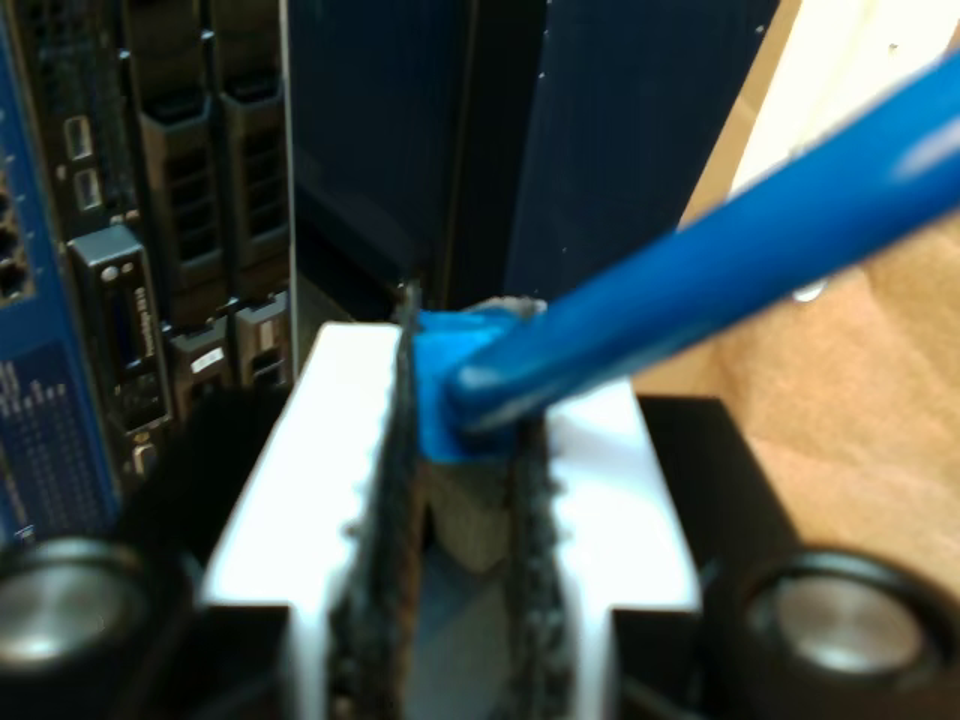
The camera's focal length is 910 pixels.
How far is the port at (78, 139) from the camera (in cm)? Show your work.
Actual size ≈ 1.3 cm
Opposite edges: (76, 117), (80, 159)
Size in the image = √((80 − 76)² + (159 − 117)²) = 42 px
Distance from the camera = focal length × actual size ÷ size in the image = 910 × 1.3 ÷ 42 = 28.2 cm
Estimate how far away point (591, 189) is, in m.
0.440
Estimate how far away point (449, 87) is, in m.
0.425
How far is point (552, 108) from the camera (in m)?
0.438
